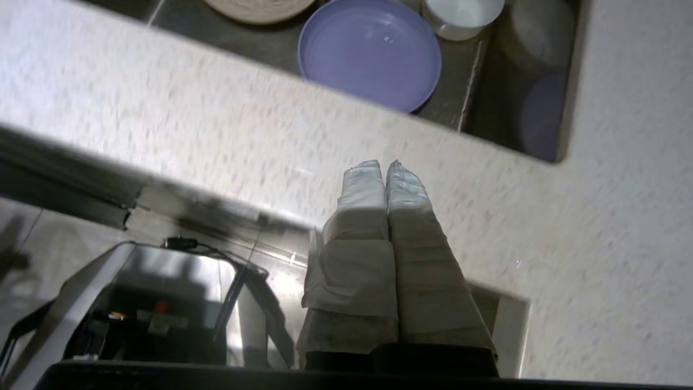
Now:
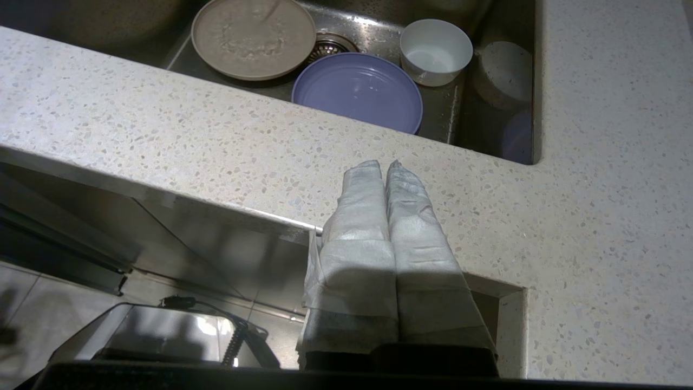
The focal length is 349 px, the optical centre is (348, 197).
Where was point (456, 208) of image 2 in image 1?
[468, 209]
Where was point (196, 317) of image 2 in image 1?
[198, 260]
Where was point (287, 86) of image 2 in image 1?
[294, 31]
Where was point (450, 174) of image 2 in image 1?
[465, 171]
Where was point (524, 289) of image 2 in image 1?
[527, 299]
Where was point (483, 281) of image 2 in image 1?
[486, 289]
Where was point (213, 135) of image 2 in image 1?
[208, 112]
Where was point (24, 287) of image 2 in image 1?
[30, 217]
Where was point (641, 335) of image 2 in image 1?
[638, 353]
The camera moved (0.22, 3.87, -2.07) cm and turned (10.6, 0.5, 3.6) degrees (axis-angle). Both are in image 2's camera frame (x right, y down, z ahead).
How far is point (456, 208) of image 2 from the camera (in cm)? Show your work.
Match in image 1: (468, 209)
Lens distortion: small
With the camera's turn undone = (468, 209) rotated by (-10.6, -0.5, -3.6) degrees = (470, 267)
Parallax in y = 267 - 208 = 59 px
Pixels from centre = 267 - 197 = 70 px
Depth = (focal length * move down - pixels from centre * move ahead) / parallax = (349 * 3.87 - 70 * (-2.07)) / 59 = (1350.63 - (-144.9)) / 59 = 1495.53 / 59 = 25.3 cm
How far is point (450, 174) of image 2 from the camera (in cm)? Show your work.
Match in image 1: (465, 171)
Lens distortion: small
With the camera's turn undone = (465, 171) rotated by (-10.6, -0.5, -3.6) degrees = (462, 228)
Parallax in y = 228 - 174 = 54 px
Pixels from centre = 228 - 197 = 31 px
Depth = (focal length * move down - pixels from centre * move ahead) / parallax = (349 * 3.87 - 31 * (-2.07)) / 54 = (1350.63 - (-64.17)) / 54 = 1414.8 / 54 = 26.2 cm
